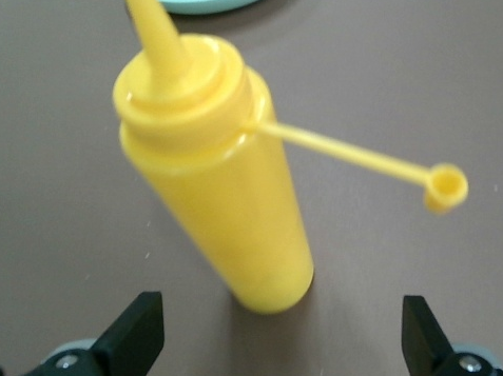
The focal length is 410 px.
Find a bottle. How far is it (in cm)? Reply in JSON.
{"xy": [188, 96], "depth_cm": 10.4}
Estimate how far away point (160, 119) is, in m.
0.105
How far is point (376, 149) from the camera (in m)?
0.280
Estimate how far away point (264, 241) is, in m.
0.156
